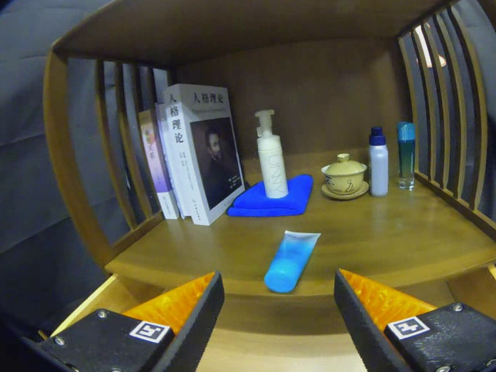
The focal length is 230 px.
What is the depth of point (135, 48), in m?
0.285
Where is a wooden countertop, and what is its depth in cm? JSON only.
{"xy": [383, 239], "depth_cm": 25.7}
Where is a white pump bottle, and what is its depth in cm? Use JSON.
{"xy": [272, 157], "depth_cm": 41.1}
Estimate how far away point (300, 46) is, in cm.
42.8
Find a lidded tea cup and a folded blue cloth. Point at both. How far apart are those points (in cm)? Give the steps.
Lidded tea cup: at (344, 178), depth ≈ 37.8 cm
Folded blue cloth: at (272, 202), depth ≈ 38.7 cm
Gap in the image plane ≈ 12.8 cm
Depth gap = 38.7 - 37.8 = 0.9 cm
Straight-line distance = sqrt(gap in the image plane^2 + depth gap^2) = sqrt(12.8^2 + 0.9^2) = 12.8 cm
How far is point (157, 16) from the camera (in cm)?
20.4
